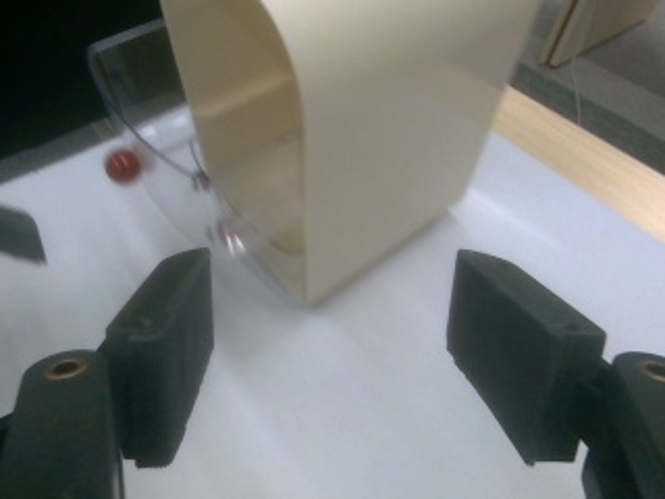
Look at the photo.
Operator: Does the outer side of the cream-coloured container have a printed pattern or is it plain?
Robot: It is plain, with no printed pattern visible.
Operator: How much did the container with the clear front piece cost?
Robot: Can't tell from the photo.
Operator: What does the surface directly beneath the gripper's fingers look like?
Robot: It is a smooth, flat, white surface.
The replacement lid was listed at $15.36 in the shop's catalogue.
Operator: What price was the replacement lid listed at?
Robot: The replacement lid was listed at $15.36.
Operator: Has the box at [370, 125] got more than 9.3 centimetres of space between it and the camera? Answer yes or no.
Robot: Yes
